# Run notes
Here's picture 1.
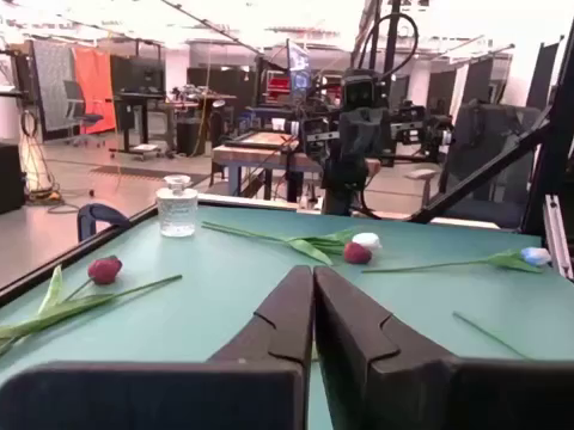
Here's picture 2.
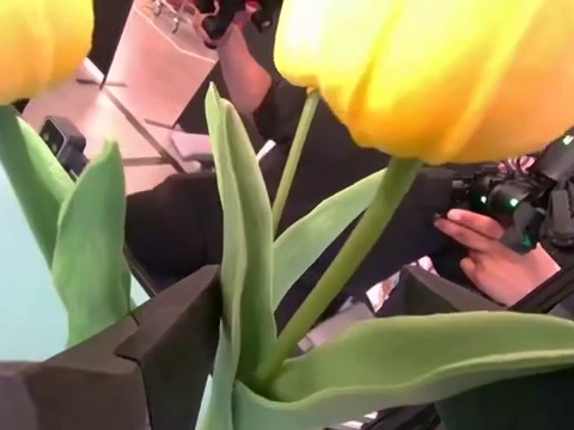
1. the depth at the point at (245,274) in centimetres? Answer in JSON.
{"result_cm": 9.1}
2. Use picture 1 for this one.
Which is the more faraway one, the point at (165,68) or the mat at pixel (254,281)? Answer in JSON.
{"result": "point at (165,68)"}
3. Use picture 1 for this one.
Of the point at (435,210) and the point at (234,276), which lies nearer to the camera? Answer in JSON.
{"result": "point at (234,276)"}
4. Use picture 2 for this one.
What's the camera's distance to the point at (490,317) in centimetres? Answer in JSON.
{"result_cm": 7.3}
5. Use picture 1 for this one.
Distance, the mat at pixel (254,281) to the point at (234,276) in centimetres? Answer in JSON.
{"result_cm": 3.1}
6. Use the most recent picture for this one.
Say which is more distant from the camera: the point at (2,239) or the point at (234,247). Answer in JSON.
{"result": "point at (2,239)"}
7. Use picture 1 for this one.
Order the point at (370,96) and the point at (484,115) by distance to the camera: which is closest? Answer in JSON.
{"result": "point at (370,96)"}
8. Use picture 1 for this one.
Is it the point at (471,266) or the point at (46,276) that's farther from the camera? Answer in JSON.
{"result": "point at (471,266)"}
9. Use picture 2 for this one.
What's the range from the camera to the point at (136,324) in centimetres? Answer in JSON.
{"result_cm": 6.8}
